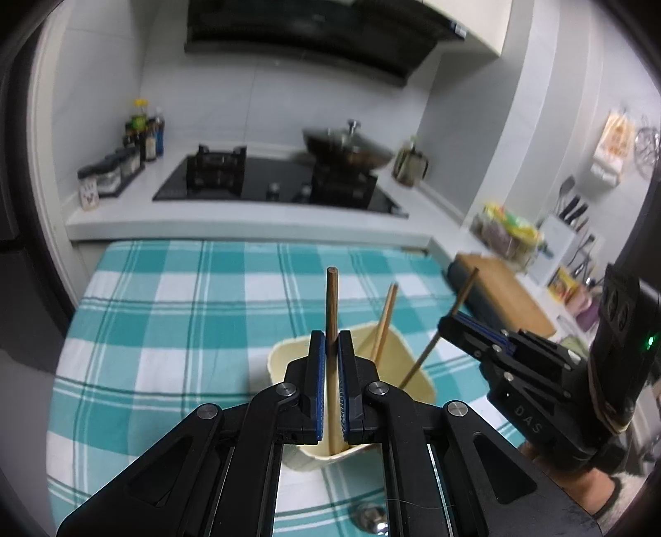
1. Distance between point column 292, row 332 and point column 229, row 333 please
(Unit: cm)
10.5 cm
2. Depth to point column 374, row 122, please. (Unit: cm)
100.4 cm
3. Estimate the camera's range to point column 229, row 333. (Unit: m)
0.383 m
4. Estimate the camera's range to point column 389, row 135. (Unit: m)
1.058 m
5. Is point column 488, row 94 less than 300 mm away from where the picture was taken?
No
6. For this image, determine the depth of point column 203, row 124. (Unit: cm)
82.1 cm
